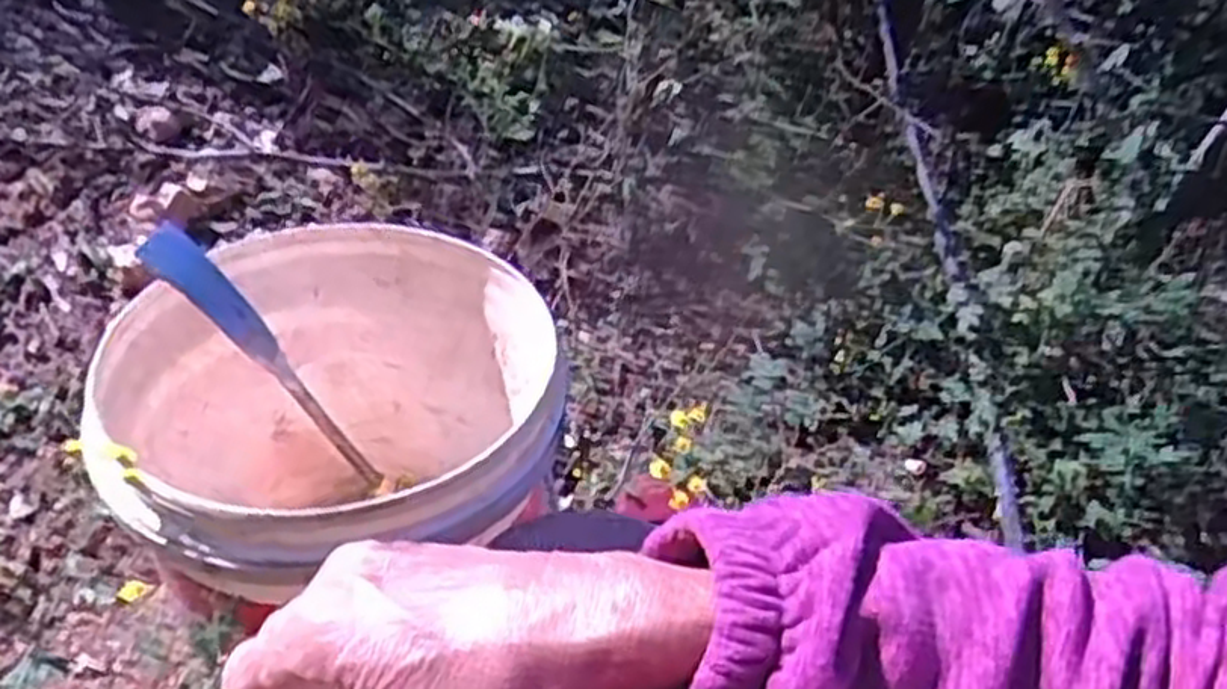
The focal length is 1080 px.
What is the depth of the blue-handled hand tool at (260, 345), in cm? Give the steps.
Edge pixels: (143, 242), (383, 477)
Physical size parallel to the image plane: about 21.7 cm
Apparent size = sqrt((383 - 143)^2 + (477 - 242)^2) = 336 px
Depth = focal length * physical size / apparent size = 1080 * 21.7 / 336 = 69.8 cm
